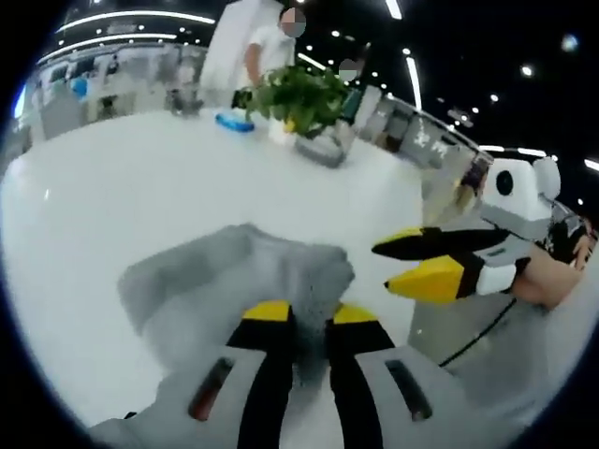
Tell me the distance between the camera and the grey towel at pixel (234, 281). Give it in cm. Approx. 13.1 centimeters
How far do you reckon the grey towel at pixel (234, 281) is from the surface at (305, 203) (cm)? Approx. 28.8 centimeters
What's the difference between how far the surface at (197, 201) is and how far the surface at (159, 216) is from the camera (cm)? Approx. 5.8 centimeters
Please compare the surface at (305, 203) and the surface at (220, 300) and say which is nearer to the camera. The surface at (220, 300)
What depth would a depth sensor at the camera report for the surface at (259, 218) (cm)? Approx. 32.0 centimeters
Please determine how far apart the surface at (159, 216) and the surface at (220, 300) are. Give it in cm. Approx. 20.9 centimeters
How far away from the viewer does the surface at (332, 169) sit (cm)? Approx. 63.3 centimeters
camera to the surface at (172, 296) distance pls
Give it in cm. Approx. 12.3 centimeters
